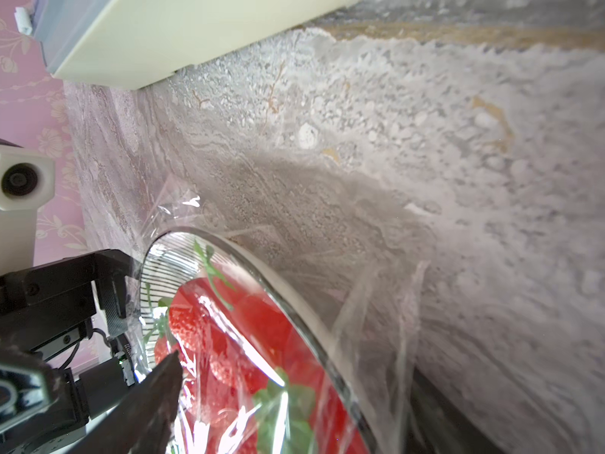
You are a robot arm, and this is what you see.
[request] What is the depth value of the plastic wrap at 321,290?
A: 6 centimeters B: 12 centimeters C: 3 centimeters
[reply] B
[request] Operator check: the plastic wrap at 321,290 left or right of TCP?
A: right B: left
[reply] A
